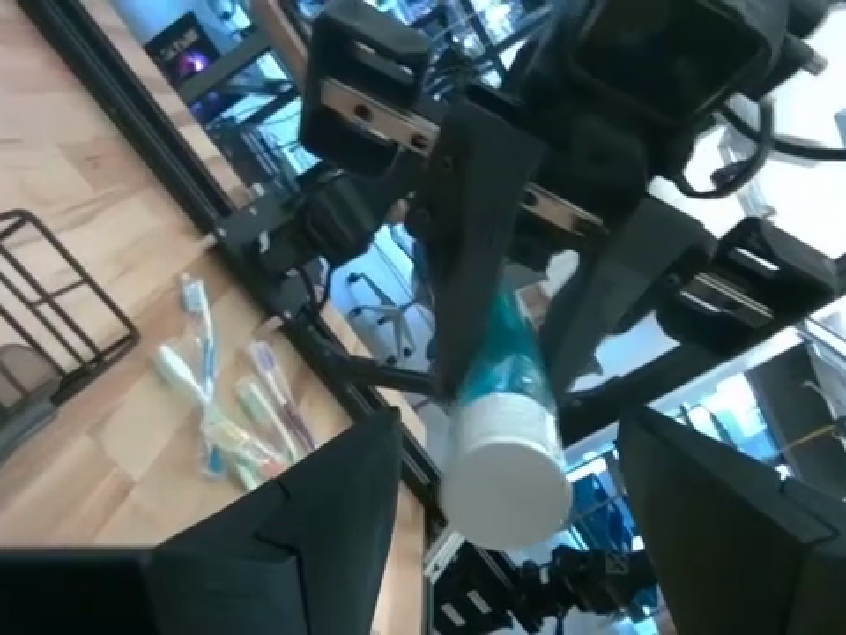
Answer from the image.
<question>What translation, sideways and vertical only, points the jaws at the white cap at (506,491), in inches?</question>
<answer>left by 0.1in, down by 0.2in</answer>
